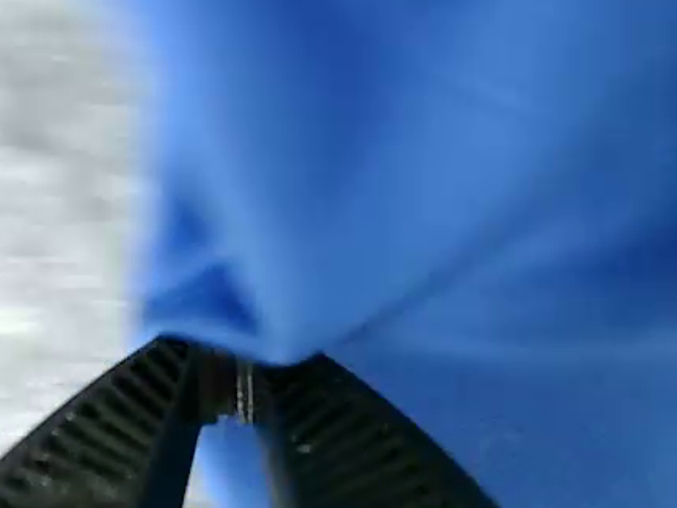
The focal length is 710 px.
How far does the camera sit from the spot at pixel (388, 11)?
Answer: Around 109mm.
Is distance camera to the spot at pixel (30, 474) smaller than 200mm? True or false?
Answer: True.
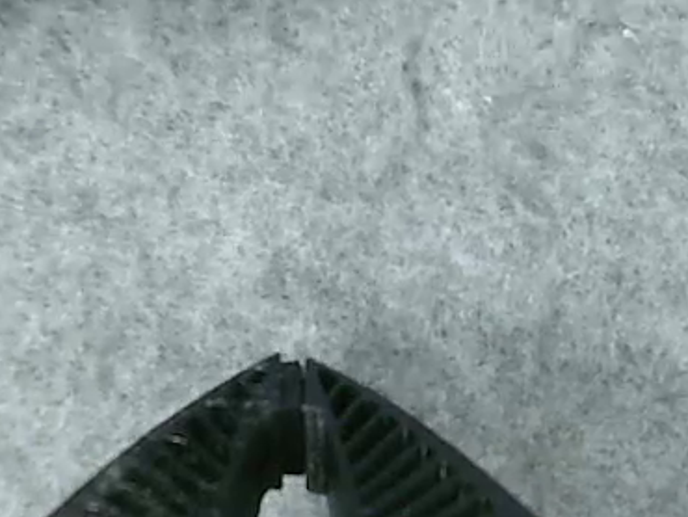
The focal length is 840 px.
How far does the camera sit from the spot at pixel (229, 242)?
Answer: Around 141mm.
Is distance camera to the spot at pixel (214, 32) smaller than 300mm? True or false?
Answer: True.
